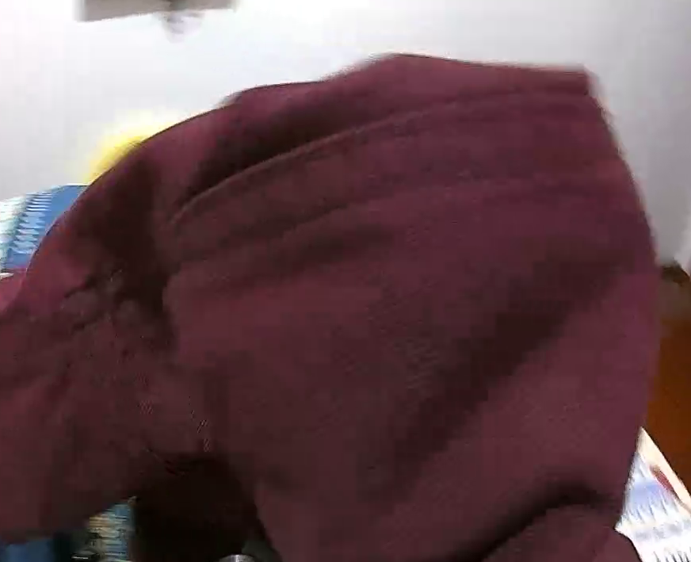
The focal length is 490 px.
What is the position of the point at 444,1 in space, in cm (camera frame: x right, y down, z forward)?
(24.8, -76.1, 113.9)

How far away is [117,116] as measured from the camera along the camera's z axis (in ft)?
3.691

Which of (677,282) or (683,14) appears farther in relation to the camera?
(677,282)

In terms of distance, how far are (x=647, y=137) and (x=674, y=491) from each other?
152.1cm

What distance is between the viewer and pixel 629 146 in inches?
57.69

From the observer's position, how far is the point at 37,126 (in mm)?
1068

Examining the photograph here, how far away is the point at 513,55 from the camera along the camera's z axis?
1.249m

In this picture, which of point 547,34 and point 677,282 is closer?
point 547,34

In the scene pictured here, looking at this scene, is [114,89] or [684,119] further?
[684,119]

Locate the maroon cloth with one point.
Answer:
(369, 319)

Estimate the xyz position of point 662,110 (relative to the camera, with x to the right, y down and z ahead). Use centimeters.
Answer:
(111.3, -66.3, 140.9)

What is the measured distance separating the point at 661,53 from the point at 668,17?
0.143 meters

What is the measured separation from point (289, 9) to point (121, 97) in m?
0.473

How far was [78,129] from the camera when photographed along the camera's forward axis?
3.646 ft

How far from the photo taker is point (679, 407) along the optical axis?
3.731ft

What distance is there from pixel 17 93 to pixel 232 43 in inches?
23.13

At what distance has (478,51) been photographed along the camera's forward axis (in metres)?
1.229

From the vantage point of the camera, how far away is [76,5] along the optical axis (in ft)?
3.102
